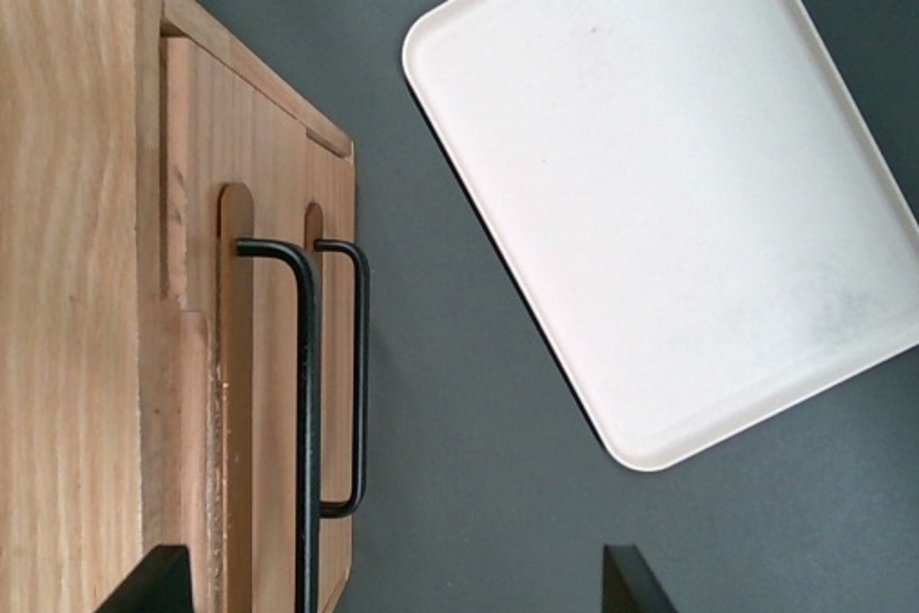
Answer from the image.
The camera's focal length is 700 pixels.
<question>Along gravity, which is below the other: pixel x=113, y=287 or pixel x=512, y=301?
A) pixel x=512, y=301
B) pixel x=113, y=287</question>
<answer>A) pixel x=512, y=301</answer>
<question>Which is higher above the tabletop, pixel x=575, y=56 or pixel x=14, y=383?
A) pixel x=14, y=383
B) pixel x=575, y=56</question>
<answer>A) pixel x=14, y=383</answer>
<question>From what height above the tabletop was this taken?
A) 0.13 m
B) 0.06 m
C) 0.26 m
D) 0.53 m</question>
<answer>D) 0.53 m</answer>
